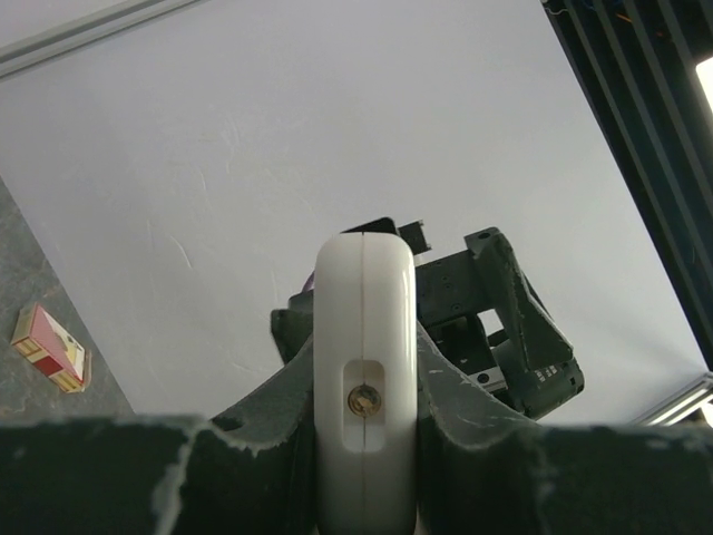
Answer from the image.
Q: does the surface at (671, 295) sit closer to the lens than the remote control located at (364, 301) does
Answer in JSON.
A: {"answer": false}
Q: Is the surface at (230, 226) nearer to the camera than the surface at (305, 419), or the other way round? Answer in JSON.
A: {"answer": "surface at (305, 419)"}
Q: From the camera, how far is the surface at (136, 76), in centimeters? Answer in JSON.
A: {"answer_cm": 75.5}
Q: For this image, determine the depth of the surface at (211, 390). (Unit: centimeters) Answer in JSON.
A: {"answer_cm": 77.1}
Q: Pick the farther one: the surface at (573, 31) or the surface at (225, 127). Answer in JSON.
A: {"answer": "surface at (573, 31)"}
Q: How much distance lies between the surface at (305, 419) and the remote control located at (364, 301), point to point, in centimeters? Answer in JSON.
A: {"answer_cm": 2.3}
